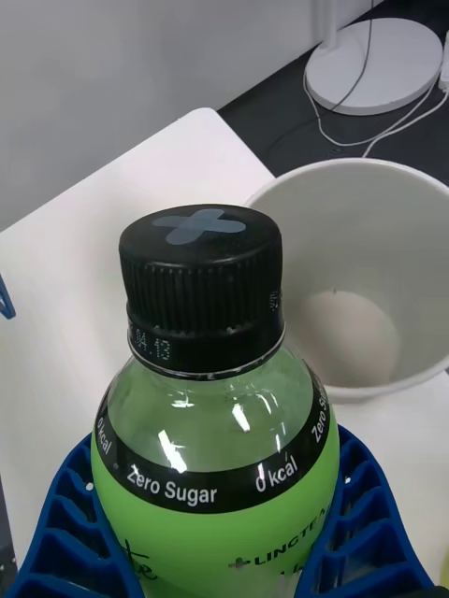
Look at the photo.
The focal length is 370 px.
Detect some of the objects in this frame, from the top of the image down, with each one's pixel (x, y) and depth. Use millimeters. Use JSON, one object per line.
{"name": "white lamp base", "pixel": [405, 58], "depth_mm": 1575}
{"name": "white bucket", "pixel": [366, 242], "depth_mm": 403}

